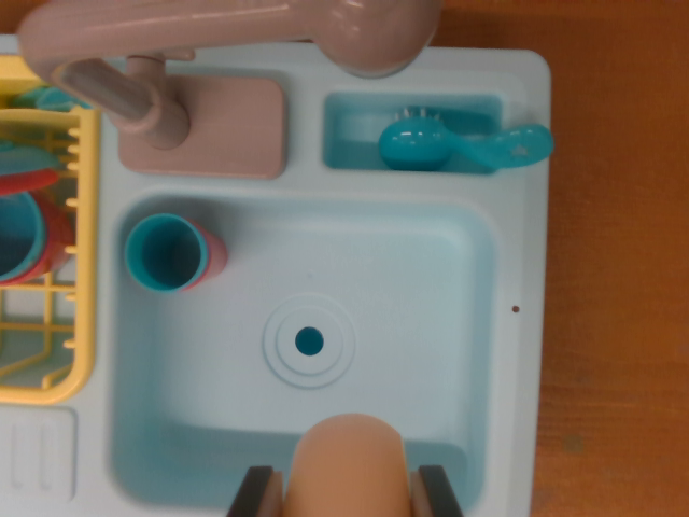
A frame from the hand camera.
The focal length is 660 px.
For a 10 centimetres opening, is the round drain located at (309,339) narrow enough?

yes

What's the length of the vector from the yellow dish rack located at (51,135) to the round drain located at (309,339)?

approx. 19.4 centimetres

